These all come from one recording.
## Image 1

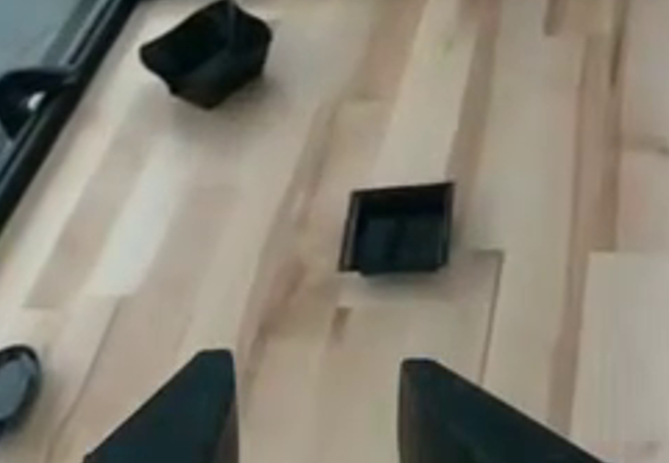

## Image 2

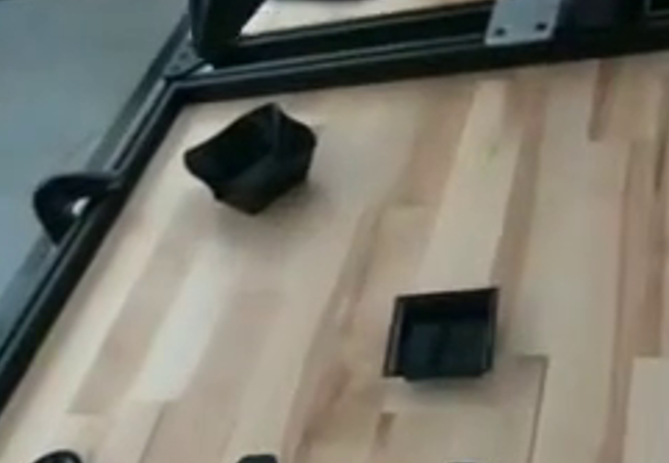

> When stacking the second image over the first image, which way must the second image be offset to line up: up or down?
Up
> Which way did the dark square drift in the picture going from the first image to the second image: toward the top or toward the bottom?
Toward the bottom
